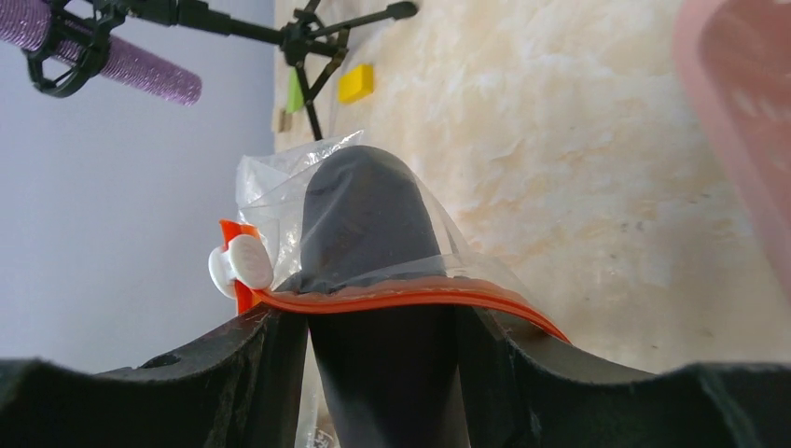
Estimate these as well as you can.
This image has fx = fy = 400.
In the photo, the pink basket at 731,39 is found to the right of the gripper.
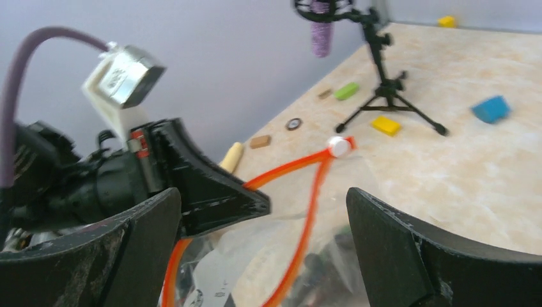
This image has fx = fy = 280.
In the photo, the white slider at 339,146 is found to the right of the gripper.
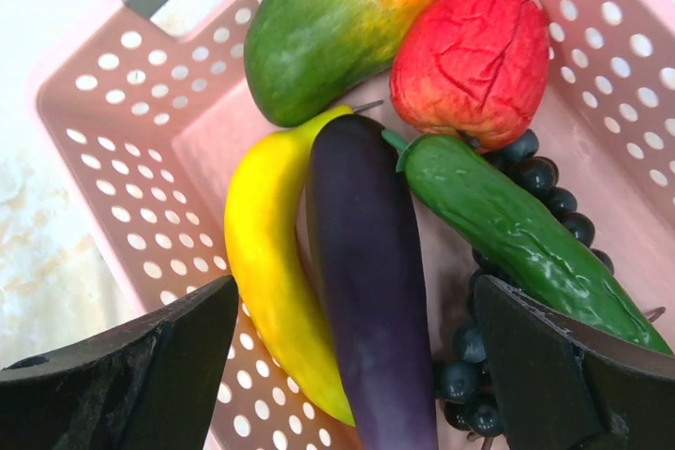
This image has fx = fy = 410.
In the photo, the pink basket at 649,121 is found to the right of the gripper.
